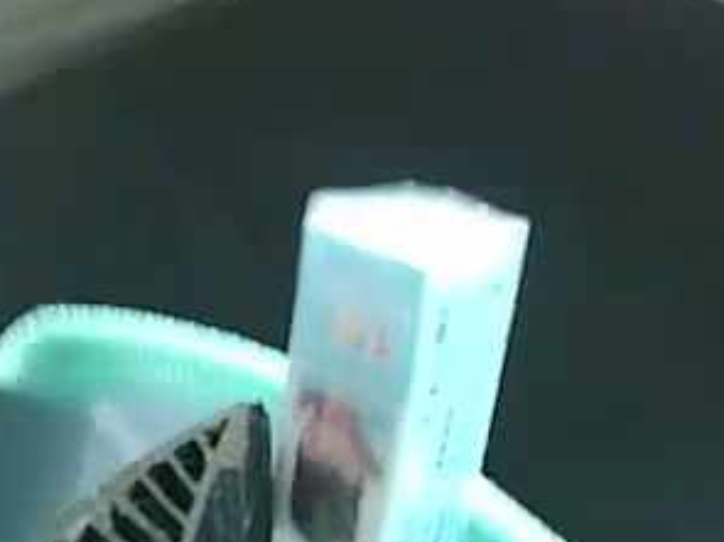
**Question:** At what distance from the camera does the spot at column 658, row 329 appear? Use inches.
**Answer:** ~17.5 inches

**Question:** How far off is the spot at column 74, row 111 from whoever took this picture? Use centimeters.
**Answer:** ~58.5 centimeters

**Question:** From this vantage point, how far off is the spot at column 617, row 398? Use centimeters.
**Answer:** ~42.0 centimeters

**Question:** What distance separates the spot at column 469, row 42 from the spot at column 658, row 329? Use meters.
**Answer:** ~0.229 meters

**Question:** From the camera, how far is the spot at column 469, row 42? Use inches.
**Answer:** ~23.9 inches

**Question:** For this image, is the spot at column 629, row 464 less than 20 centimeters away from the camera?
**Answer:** No

